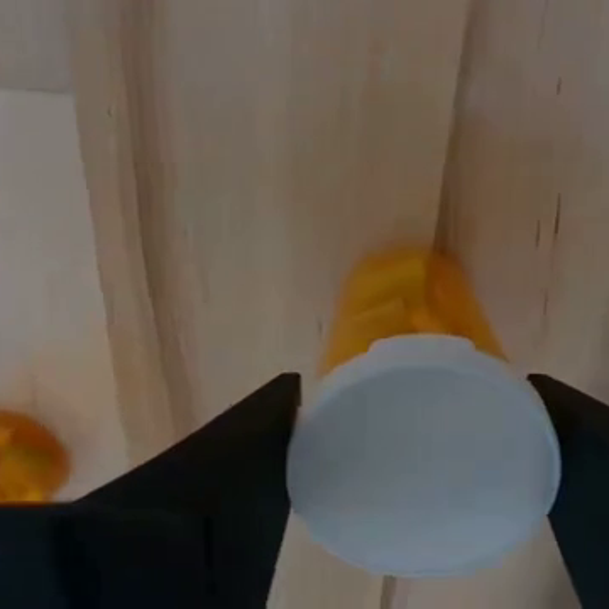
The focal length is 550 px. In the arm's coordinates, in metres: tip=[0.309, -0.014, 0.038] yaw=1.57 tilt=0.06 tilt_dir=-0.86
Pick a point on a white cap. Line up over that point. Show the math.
White cap: at (425, 471)
Where the gripper would land: (421, 405)
Gap right in the image ≈ -0.001 m
Gap up in the image ≈ 0.005 m (measured in the arm's xy plane; from this camera angle, the point appears below the landing spot)
Image right, in the arm's axes = (cos(yaw), sin(yaw)) = (cos(1.57), sin(1.57)) = (0.001, 1.000)
Image up, in the arm's axes = (-sin(yaw), cos(yaw)) = (-1.000, 0.001)
Move = gap right × image right + gap up × image up = -0.001 × (0.001, 1.000) + 0.005 × (-1.000, 0.001) = (-0.005, -0.001) m
Target = tip + move = (0.309, -0.014) + (-0.005, -0.001) = (0.304, -0.015) m
Distance to move = √((-0.005)² + (-0.001)²) = 0.005 m
Lined up already (within 0.02 m)? 0.005 < 0.02, so yes
